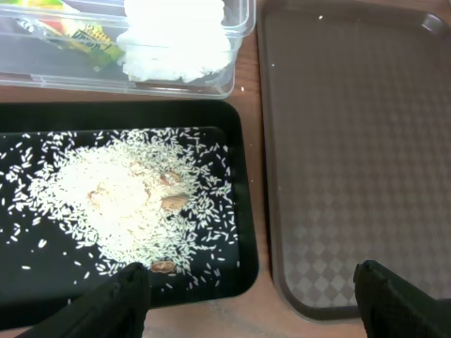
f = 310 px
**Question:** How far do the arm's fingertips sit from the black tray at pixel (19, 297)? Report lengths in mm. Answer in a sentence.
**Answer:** The gap is 258 mm.

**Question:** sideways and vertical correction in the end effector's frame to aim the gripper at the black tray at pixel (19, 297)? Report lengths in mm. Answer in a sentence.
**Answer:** The gripper should go 192 mm left and 134 mm down.

